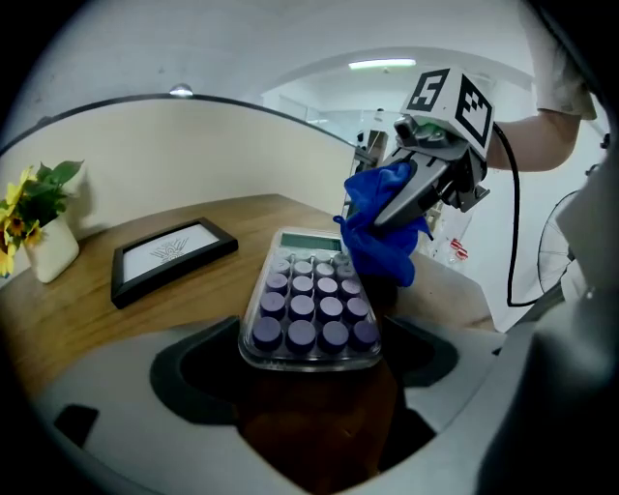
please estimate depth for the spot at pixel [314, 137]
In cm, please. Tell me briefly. The depth is 49.9 centimetres.
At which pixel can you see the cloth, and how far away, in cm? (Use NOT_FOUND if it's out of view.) [379, 231], 14.9 centimetres
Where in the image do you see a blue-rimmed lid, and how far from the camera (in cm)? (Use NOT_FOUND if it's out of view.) NOT_FOUND
